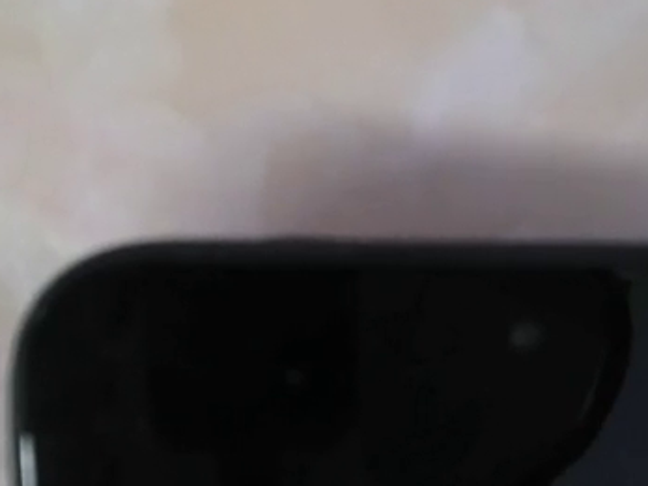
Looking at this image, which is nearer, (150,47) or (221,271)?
(221,271)

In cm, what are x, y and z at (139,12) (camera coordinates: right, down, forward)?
(-2.2, -2.7, 10.9)

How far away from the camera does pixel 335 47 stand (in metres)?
0.107

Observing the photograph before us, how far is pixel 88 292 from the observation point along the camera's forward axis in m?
0.085

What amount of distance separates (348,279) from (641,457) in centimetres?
3.2

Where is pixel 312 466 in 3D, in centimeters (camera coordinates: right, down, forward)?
(-0.1, 2.0, 8.4)

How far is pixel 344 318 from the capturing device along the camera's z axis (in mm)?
86

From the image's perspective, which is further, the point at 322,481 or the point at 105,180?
the point at 105,180

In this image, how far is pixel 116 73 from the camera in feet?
0.355

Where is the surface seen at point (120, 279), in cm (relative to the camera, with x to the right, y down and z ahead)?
(-1.8, 0.3, 8.6)

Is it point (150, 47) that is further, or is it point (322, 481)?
point (150, 47)

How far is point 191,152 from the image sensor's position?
10.7cm

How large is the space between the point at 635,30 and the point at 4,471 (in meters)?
0.088

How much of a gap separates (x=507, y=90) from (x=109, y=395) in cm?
5.5

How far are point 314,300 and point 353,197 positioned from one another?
0.021 m

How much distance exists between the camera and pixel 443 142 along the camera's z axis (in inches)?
4.13

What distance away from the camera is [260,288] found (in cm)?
8.6

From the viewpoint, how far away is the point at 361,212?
0.105 meters

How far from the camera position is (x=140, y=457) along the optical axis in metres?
0.083

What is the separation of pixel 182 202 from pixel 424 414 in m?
0.038
